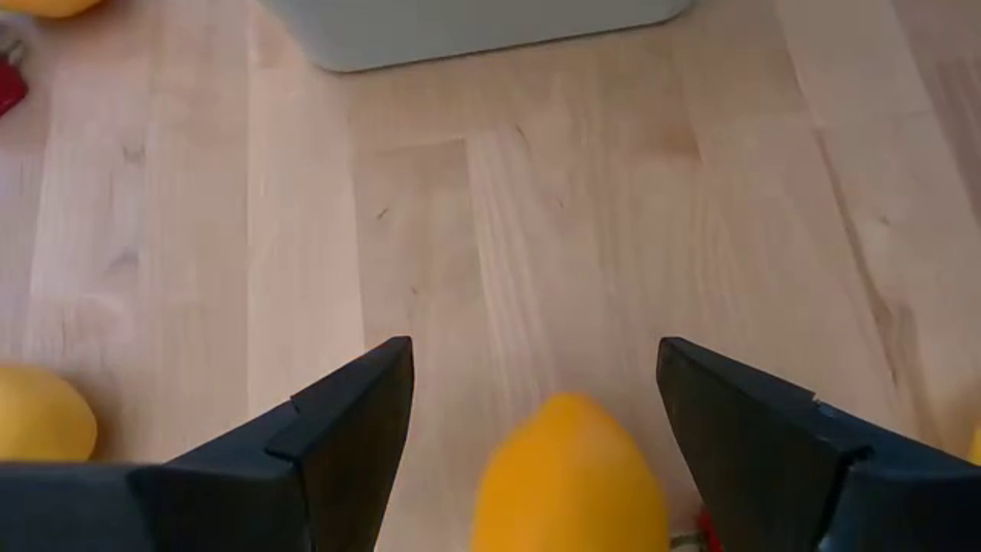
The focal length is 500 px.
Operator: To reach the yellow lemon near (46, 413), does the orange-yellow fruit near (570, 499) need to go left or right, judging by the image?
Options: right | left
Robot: left
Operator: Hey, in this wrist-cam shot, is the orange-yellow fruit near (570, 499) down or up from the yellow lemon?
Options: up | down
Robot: down
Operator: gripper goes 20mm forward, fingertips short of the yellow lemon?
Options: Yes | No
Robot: Yes
